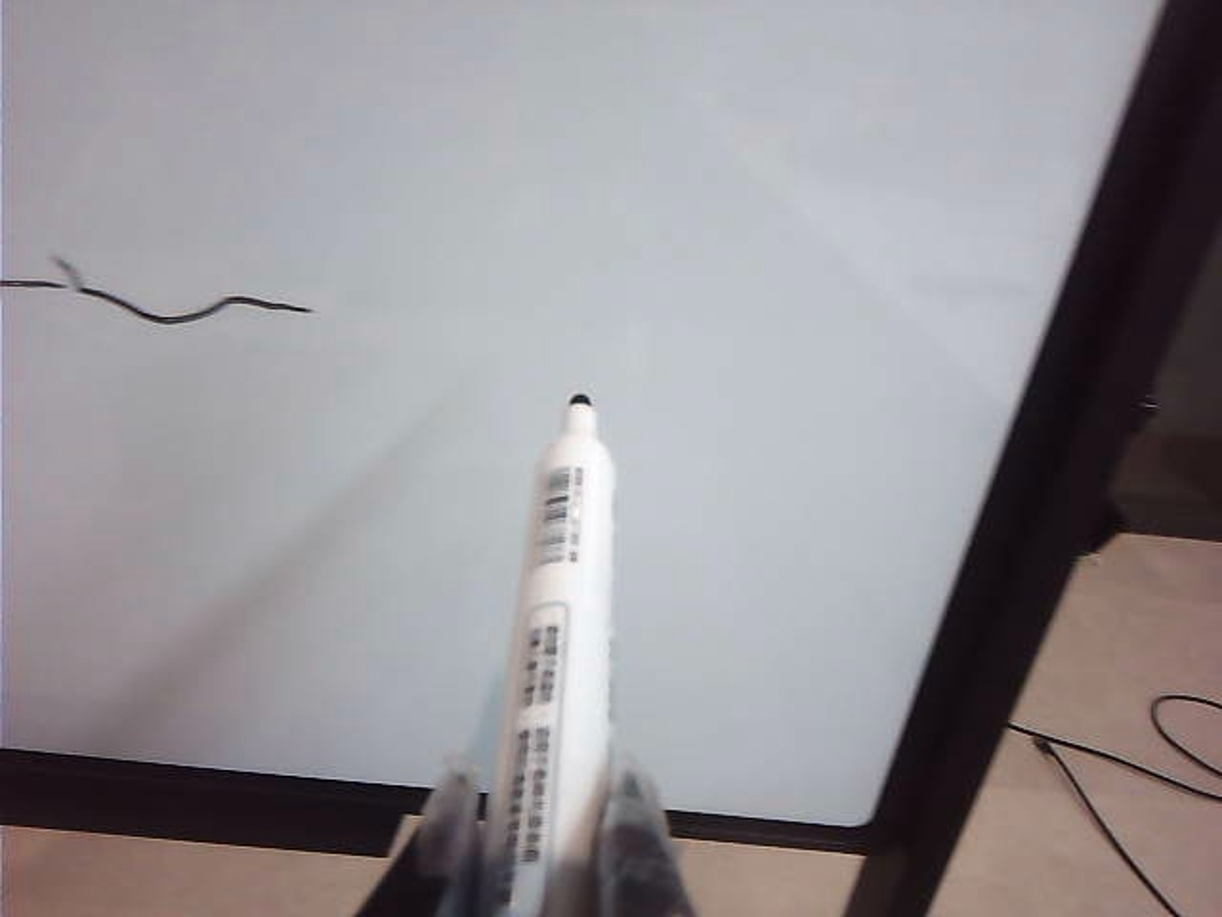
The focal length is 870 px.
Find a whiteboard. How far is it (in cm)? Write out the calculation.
Pixel: (764, 251)
Edges: (18, 412), (1012, 412)
Apparent span = 1012 − 18 = 994 px
Physical span ≈ 36.9 cm
Depth = focal length × physical span / apparent span = 870 × 36.9 / 994 = 32.3 cm
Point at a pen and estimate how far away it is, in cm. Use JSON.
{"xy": [556, 633], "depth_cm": 10.5}
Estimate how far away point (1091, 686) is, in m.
1.760
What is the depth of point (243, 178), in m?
0.288
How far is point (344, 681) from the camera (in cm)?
38.0
